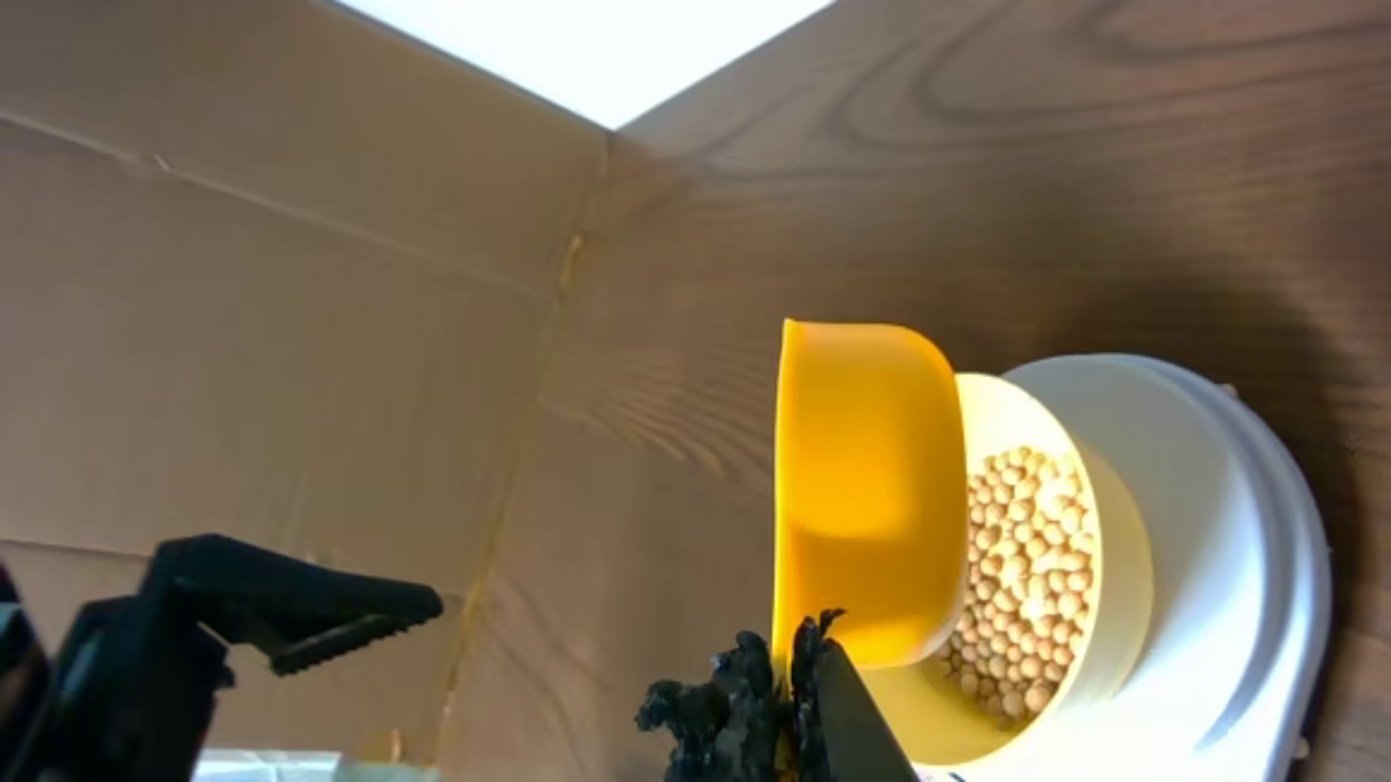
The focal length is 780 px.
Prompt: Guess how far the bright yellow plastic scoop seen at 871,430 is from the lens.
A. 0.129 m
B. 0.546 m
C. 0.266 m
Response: A

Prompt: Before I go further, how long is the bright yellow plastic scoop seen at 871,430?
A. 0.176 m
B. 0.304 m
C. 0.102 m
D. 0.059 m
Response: D

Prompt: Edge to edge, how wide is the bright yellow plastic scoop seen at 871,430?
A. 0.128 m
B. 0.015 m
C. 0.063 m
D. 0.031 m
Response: D

